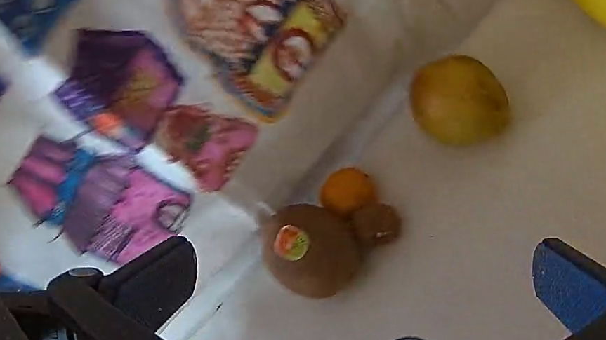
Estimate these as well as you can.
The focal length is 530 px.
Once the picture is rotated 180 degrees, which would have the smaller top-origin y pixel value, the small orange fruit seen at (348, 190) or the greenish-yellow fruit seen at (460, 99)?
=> The small orange fruit.
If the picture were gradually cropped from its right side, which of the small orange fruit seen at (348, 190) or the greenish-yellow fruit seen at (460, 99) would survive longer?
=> The small orange fruit.
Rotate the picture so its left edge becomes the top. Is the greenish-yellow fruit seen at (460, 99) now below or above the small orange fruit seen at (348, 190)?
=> Below.
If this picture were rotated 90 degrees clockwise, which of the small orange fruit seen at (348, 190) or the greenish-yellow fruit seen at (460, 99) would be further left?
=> The small orange fruit.
